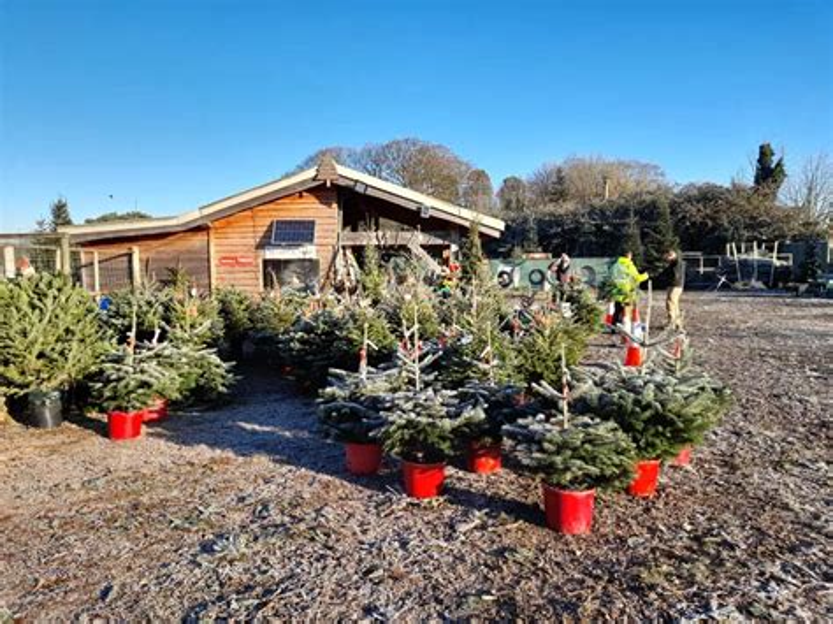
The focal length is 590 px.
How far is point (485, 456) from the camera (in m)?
4.820
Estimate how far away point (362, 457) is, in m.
4.969
